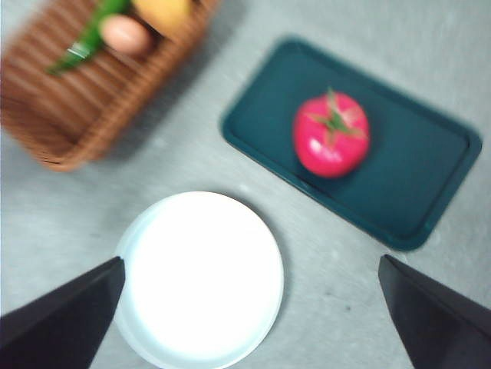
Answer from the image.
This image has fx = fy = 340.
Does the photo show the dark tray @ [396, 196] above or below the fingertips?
Above.
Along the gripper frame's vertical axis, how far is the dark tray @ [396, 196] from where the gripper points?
7.7 cm down.
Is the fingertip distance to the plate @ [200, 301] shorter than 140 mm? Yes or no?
No.
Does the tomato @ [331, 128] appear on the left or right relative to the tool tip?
Right.
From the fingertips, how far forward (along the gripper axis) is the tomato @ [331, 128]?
22.9 cm.
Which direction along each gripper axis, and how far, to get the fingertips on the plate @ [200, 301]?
5.6 cm left, then 18.4 cm down, then 20.1 cm forward.
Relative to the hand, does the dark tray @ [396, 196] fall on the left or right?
Right.
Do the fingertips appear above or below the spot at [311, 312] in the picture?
Above.
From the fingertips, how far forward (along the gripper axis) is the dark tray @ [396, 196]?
24.2 cm.
